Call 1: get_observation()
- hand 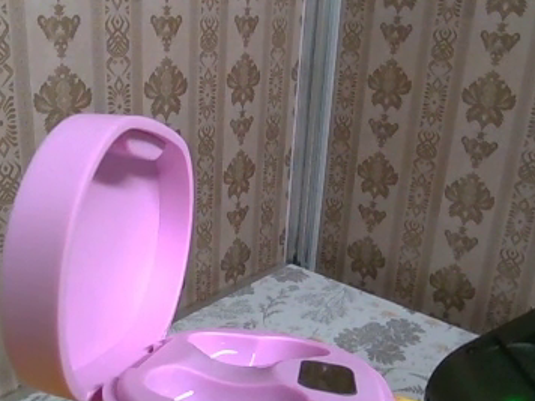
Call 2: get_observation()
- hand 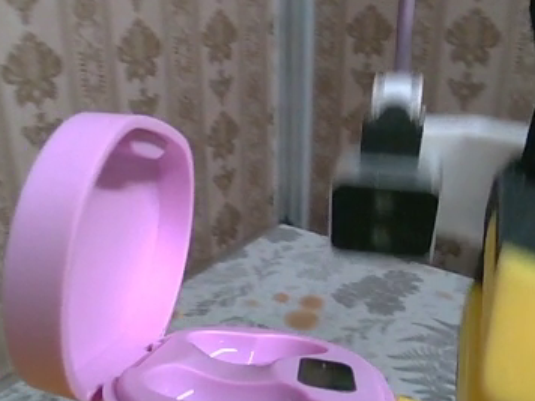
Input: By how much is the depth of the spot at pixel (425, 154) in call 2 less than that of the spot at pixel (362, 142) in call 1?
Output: 665 mm
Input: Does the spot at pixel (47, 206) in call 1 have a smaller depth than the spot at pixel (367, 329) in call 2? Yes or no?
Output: Yes
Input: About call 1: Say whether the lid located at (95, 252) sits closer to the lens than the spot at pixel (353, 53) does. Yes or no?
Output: Yes
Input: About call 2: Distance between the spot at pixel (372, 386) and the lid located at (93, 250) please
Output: Roughly 46 mm
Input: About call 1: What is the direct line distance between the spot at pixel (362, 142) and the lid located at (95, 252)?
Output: Roughly 827 mm
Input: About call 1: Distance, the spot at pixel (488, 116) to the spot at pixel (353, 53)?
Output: Roughly 216 mm
